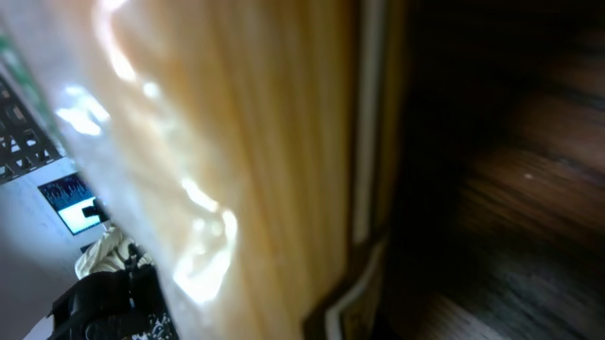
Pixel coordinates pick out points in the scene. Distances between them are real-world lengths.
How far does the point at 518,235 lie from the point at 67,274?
11.609 ft

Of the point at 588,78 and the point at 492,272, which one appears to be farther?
the point at 492,272

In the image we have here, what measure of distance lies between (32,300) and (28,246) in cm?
52.8

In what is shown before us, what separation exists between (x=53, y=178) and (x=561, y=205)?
121.02 inches

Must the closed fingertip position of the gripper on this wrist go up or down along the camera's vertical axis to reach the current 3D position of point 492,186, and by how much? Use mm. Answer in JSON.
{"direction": "up", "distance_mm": 31}

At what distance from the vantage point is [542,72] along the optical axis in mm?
45

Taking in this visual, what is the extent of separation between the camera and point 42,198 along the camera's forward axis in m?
2.539

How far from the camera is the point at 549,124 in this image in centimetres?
4.6

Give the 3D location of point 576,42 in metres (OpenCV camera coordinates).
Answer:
(0.037, -0.017, 0.041)

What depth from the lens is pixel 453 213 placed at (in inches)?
2.64

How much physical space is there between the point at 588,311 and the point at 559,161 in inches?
1.13

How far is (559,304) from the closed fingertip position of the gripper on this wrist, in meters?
0.062

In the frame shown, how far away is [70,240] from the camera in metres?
2.616

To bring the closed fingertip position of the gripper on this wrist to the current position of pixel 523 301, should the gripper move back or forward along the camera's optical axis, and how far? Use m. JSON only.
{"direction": "back", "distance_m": 0.032}

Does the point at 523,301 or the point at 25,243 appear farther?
the point at 25,243

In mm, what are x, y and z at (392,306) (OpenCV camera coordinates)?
(31, 45, 100)

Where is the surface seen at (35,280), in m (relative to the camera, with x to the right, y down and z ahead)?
(-2.381, 1.012, 2.736)

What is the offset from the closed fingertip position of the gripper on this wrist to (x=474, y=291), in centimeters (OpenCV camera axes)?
(4.1, -0.6, -2.3)

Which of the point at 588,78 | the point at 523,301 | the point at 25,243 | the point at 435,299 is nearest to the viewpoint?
the point at 588,78

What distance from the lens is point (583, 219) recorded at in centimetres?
4.8

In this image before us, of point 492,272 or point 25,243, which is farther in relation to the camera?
point 25,243

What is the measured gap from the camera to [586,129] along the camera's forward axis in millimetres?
43

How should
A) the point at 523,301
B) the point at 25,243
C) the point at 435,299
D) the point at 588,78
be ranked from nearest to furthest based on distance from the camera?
the point at 588,78, the point at 523,301, the point at 435,299, the point at 25,243

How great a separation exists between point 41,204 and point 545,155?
3368mm

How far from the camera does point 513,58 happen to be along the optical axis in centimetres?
4.6

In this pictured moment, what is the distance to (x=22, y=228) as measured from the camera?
2630mm
